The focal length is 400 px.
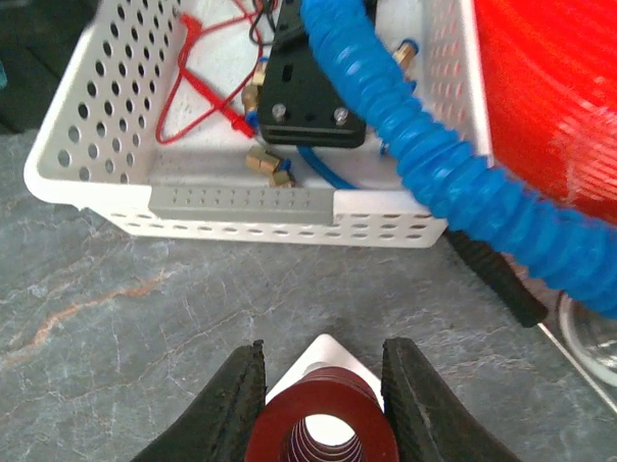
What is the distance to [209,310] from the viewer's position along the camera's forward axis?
23.0 centimetres

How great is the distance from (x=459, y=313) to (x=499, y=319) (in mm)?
21

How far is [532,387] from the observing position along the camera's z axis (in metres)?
0.201

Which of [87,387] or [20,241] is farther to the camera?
[20,241]

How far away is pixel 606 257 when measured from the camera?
0.119 metres

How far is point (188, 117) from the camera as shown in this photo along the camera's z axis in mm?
283

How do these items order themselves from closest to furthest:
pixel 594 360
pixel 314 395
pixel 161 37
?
pixel 314 395, pixel 594 360, pixel 161 37

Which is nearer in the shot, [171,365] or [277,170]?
[171,365]

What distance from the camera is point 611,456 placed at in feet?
0.615

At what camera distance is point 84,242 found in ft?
0.831

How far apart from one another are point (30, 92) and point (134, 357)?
0.567 ft

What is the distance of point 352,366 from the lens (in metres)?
0.199

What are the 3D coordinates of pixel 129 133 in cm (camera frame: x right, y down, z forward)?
(-11.1, -6.1, 24.5)

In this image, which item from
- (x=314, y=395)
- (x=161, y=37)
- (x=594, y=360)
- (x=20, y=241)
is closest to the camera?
(x=314, y=395)

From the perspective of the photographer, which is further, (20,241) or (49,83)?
(20,241)

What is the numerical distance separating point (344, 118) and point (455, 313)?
12.8 centimetres

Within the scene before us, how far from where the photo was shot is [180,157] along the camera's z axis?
27.1cm

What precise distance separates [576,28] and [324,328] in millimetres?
184

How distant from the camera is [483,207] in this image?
13.0cm

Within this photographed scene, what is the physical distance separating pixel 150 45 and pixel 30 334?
0.648 feet

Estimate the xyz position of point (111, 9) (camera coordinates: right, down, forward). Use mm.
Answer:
(-113, -127, 224)

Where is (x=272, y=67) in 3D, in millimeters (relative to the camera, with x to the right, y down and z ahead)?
(-24, -107, 259)

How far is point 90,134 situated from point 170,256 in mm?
82
